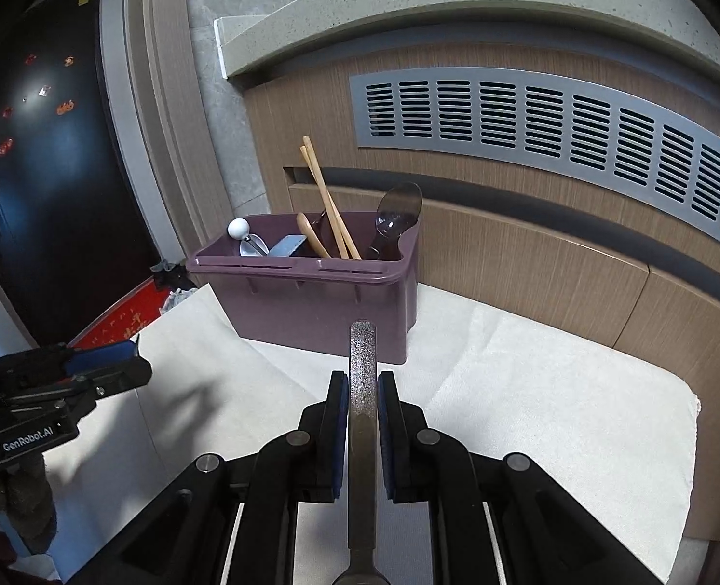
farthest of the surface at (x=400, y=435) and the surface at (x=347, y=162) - The surface at (x=347, y=162).
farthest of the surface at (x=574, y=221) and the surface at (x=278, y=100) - The surface at (x=278, y=100).
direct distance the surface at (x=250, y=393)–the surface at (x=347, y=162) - 25.8 centimeters.
